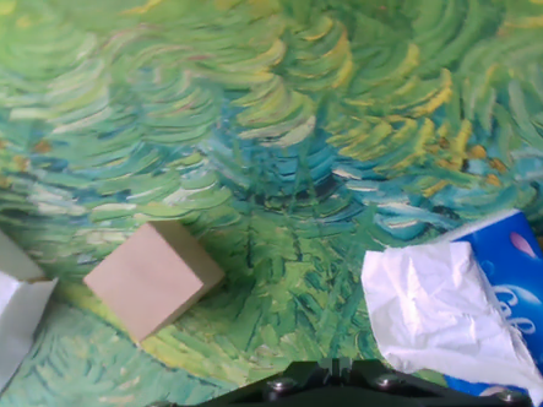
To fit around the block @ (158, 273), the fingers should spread 77 millimeters.
